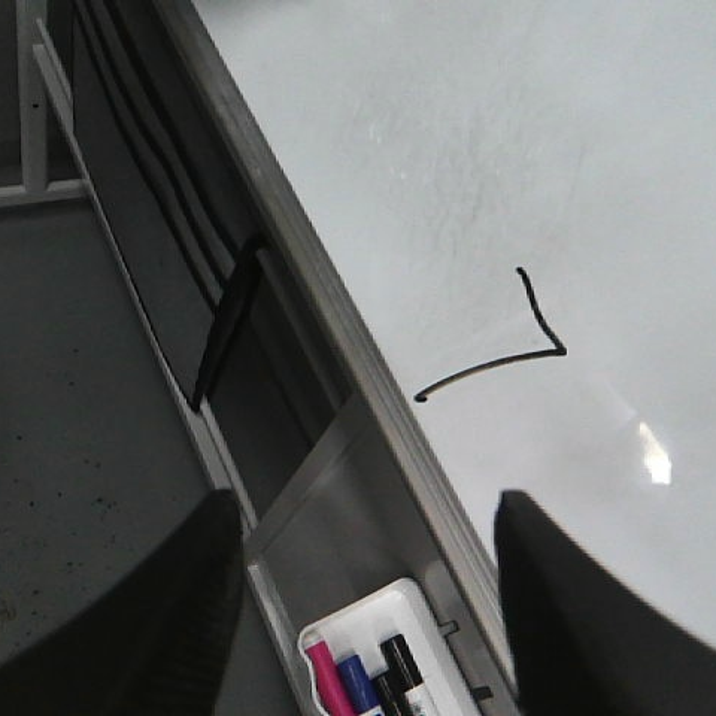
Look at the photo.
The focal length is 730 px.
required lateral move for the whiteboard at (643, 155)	right
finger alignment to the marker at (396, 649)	right: 11 millimetres and down: 263 millimetres
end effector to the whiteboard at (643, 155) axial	233 millimetres
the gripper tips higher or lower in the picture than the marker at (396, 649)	higher
